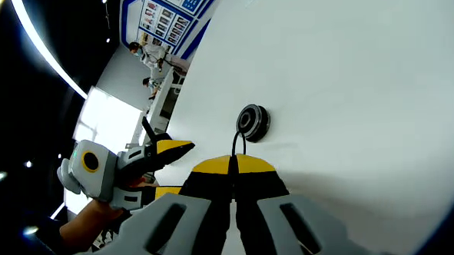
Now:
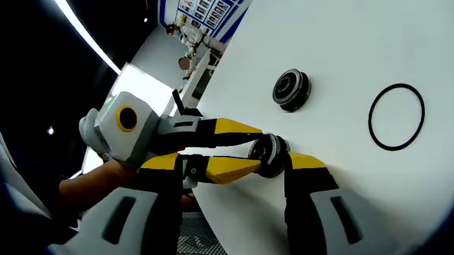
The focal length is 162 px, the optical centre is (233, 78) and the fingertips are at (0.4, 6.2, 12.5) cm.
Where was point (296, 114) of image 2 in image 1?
[261, 144]
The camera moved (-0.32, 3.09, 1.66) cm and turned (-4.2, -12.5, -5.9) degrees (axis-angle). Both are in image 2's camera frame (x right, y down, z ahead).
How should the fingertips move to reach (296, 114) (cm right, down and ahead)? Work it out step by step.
Match in image 1: (261, 144)
Lens distortion: too large to triangulate
Depth by eye ≈ 15.0 cm
Right of the camera ≈ 6.3 cm
Down from the camera ≈ 3.6 cm
From the fingertips = (right, down, depth) − fingertips = (6.3, 3.6, 15.0) − (0.4, 6.2, 12.5) = (5.9, -2.6, 2.5) cm
Is that point where the fingertips would close? no
